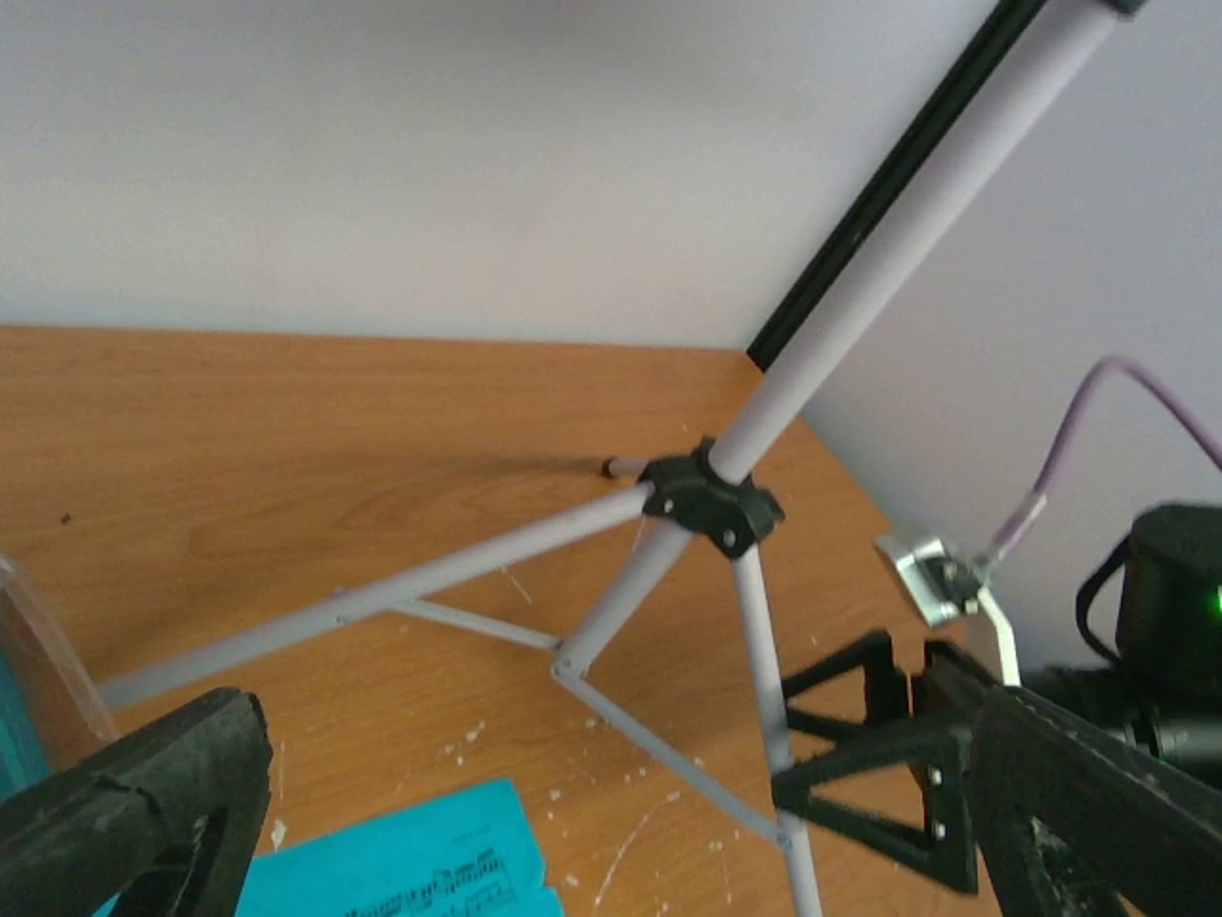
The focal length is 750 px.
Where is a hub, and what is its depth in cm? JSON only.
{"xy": [711, 505], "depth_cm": 32.4}
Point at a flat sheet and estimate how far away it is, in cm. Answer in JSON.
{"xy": [409, 870], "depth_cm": 37.2}
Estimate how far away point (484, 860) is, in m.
0.391
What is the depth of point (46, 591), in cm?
38.7
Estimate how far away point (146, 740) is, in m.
0.075
